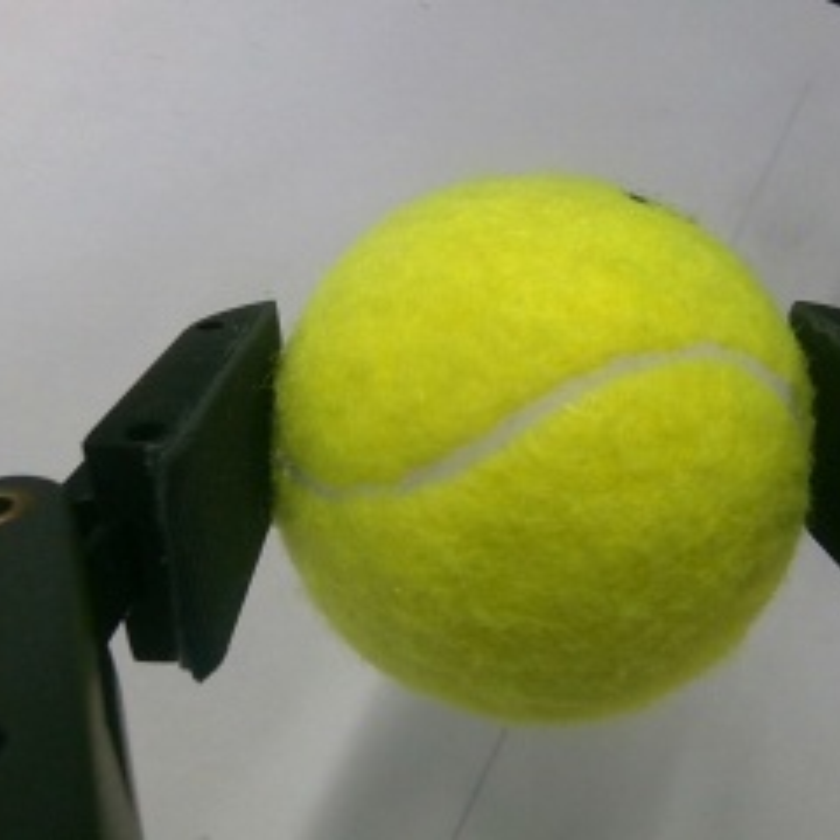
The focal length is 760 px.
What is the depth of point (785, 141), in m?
0.29
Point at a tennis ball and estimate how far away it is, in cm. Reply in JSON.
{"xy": [547, 400], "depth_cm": 6.1}
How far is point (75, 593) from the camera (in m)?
0.06
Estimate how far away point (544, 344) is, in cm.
6.2
